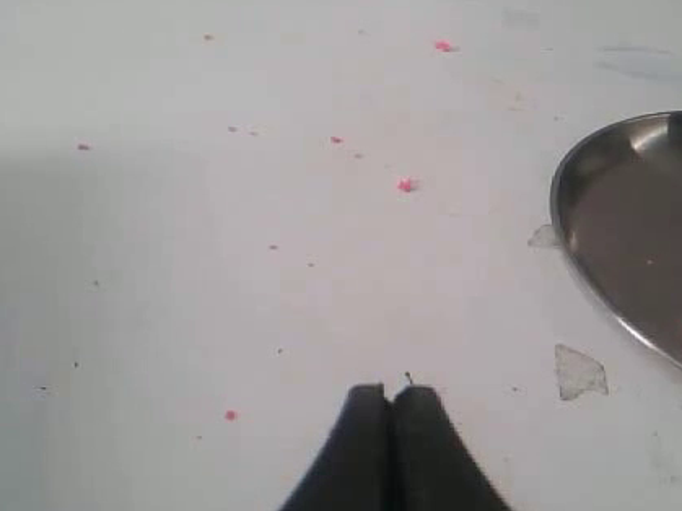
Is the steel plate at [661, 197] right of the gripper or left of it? right
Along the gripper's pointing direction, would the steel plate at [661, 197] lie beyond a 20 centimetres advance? yes
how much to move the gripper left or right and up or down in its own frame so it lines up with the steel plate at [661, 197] right by 15.3 centimetres, then down by 6.8 centimetres
